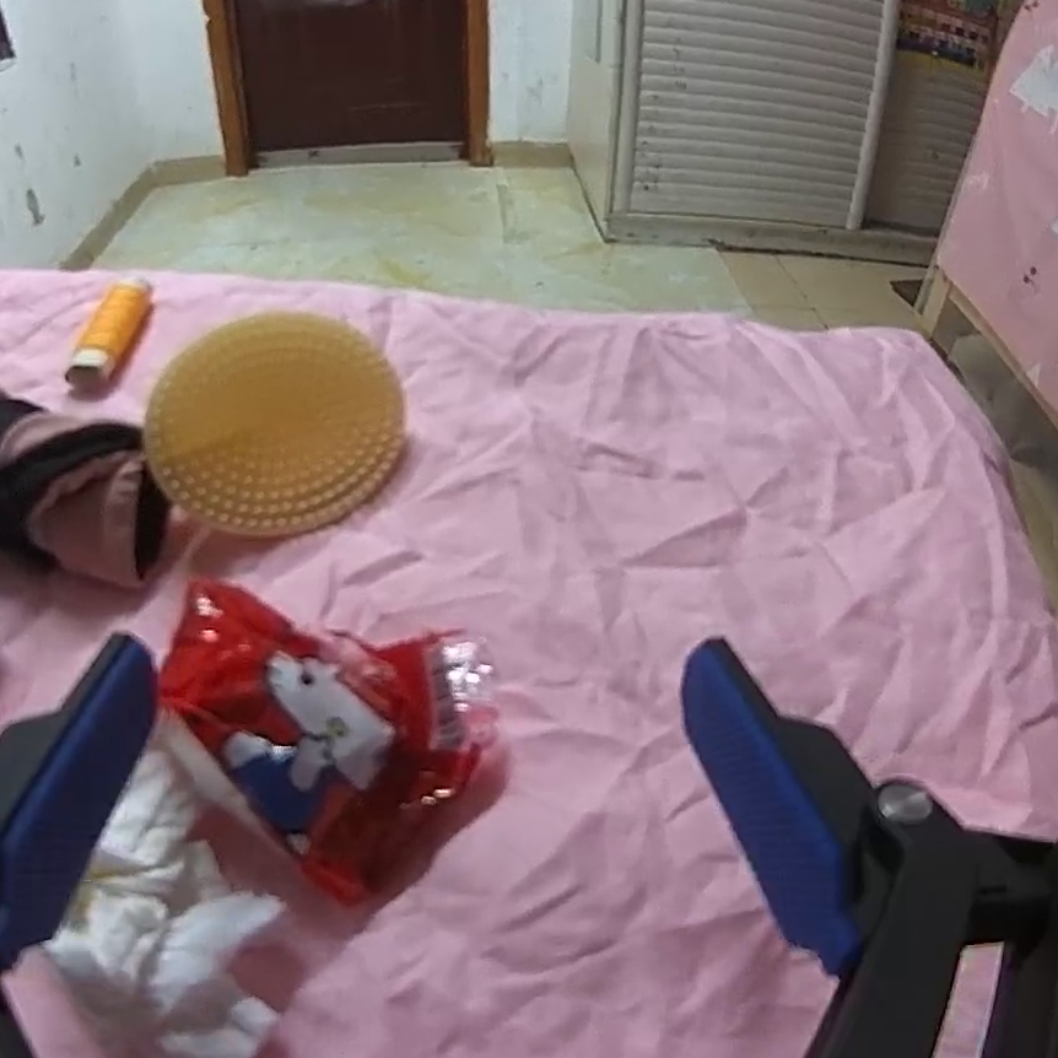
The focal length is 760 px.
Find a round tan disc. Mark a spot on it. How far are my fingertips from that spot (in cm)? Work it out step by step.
Where the fingertips would meet: pixel (424, 666), depth ≈ 12.9 cm
Round tan disc: pixel (279, 417), depth ≈ 20.6 cm
Forward = object depth - fingertip depth = 20.6 - 12.9 = 7.7 cm
Right of the fingertips ≈ -3.9 cm
Down from the fingertips ≈ -4.7 cm
Distance = sqrt(forward^2 + right^2 + down^2) = sqrt(7.7^2 + (-3.9)^2 + (-4.7)^2) = 9.8 cm
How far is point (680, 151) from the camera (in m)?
1.769
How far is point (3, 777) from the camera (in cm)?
7.4
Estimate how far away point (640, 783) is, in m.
0.145
